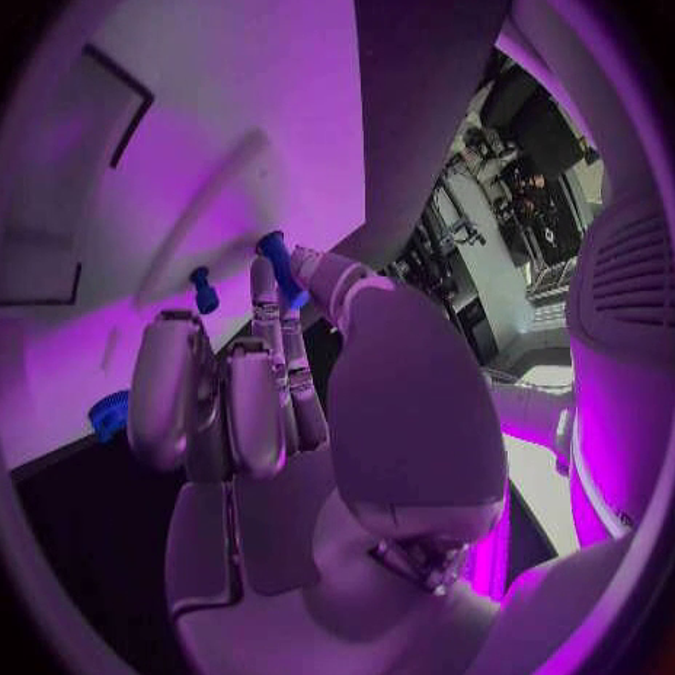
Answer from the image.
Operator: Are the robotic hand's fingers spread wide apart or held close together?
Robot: Held close together
Operator: Taking 70 millimeters as the threshold, is the spot at (378, 131) beyond it from the camera? Yes or no?
Robot: yes
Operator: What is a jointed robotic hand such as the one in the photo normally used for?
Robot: It is normally used for grasping and manipulating objects.
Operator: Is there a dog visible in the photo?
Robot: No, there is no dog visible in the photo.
Operator: What is the distance between the small blue peg seen at (278, 261) and the spot at (345, 149), measured point to point?
Robot: 70 millimeters
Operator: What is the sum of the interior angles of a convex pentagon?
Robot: 540 degrees
Operator: Camera-to-small blue peg seen at (278, 261) range?
Robot: 115 millimeters
